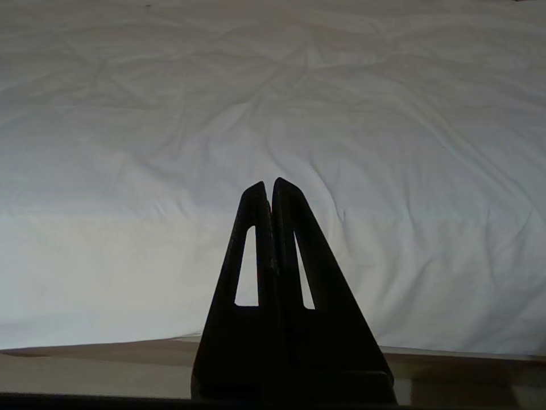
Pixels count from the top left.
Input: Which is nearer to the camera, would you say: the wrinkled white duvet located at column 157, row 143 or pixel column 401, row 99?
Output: the wrinkled white duvet located at column 157, row 143
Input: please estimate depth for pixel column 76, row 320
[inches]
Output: 18.3 in
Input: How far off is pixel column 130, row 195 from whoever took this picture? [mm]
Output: 381 mm
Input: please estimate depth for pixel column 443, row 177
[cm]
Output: 40.3 cm
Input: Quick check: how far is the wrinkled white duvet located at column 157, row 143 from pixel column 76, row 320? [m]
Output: 0.264 m
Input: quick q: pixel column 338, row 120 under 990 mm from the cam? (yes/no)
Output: yes
